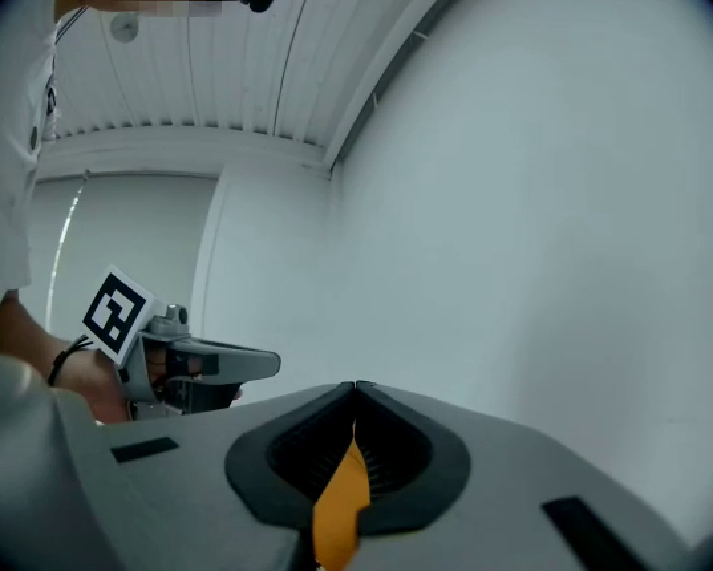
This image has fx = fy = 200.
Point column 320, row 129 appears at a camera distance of 167cm.
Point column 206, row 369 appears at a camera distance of 14cm.
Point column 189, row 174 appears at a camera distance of 152cm.
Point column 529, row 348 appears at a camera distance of 36cm.
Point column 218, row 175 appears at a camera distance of 164cm.
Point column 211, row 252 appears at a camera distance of 137cm.
